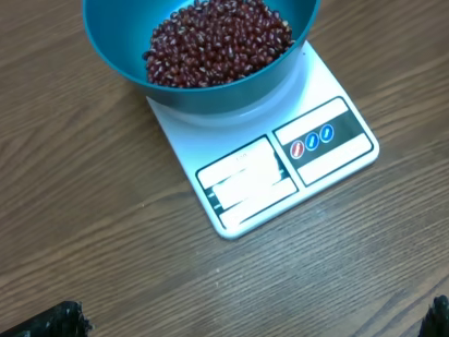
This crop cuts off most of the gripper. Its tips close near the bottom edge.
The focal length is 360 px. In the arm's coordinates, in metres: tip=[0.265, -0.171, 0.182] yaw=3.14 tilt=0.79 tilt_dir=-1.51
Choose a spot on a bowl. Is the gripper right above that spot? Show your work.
Bowl: at (122, 21)
Going straight down, the gripper lands at: (271, 320)
Offset right in the picture ≈ -0.117 m
Offset up in the picture ≈ 0.224 m
Picture right, in the arm's axes = (cos(yaw), sin(yaw)) = (cos(3.14), sin(3.14)) = (-1.000, 0.002)
Picture up, in the arm's axes = (-sin(yaw), cos(yaw)) = (-0.002, -1.000)
Move = offset right × picture right + offset up × picture up = -0.117 × (-1.000, 0.002) + 0.224 × (-0.002, -1.000) = (0.117, -0.224) m
New position = tip + move = (0.265, -0.171) + (0.117, -0.224) = (0.382, -0.395) m
Distance to move = √(0.117² + (-0.224)²) = 0.253 m
Lined up (within 0.02 m)? 0.253 ≥ 0.02, so no
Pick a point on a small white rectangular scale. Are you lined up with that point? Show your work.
Small white rectangular scale: at (265, 153)
Going straight down, the gripper lands at: (271, 320)
Offset right in the picture ≈ -0.004 m
Offset up in the picture ≈ 0.130 m
Picture right, in the arm's axes = (cos(yaw), sin(yaw)) = (cos(3.14), sin(3.14)) = (-1.000, 0.002)
Picture up, in the arm's axes = (-sin(yaw), cos(yaw)) = (-0.002, -1.000)
Move = offset right × picture right + offset up × picture up = -0.004 × (-1.000, 0.002) + 0.130 × (-0.002, -1.000) = (0.004, -0.130) m
New position = tip + move = (0.265, -0.171) + (0.004, -0.130) = (0.269, -0.301) m
Distance to move = √(0.004² + (-0.130)²) = 0.130 m
Lined up (within 0.02 m)? 0.130 ≥ 0.02, so no
